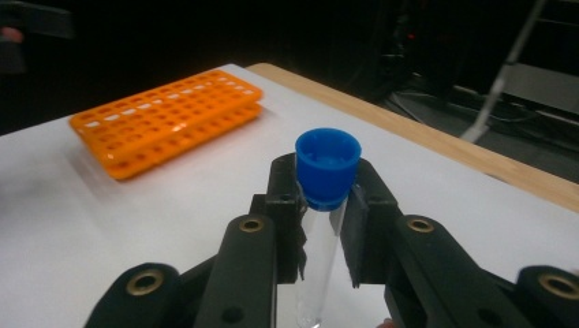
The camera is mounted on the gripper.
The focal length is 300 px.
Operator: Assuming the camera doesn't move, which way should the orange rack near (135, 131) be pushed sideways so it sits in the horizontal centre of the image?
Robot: right
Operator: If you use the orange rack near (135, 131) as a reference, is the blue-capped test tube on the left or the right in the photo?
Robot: right
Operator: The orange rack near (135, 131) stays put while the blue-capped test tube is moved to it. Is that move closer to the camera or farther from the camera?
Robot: farther
